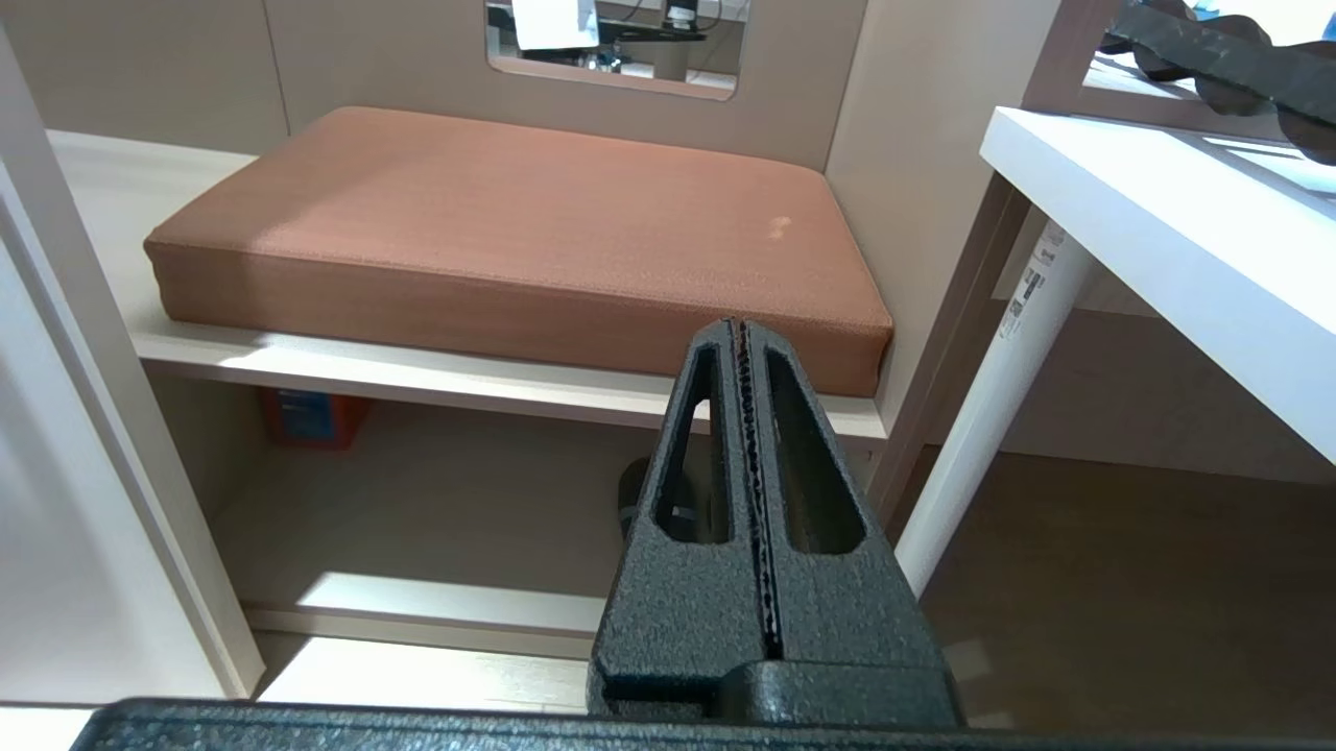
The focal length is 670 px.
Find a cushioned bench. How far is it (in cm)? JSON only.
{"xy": [502, 223], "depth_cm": 66.1}
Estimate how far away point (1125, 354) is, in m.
1.16
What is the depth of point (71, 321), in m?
0.46
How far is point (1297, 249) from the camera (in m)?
0.28
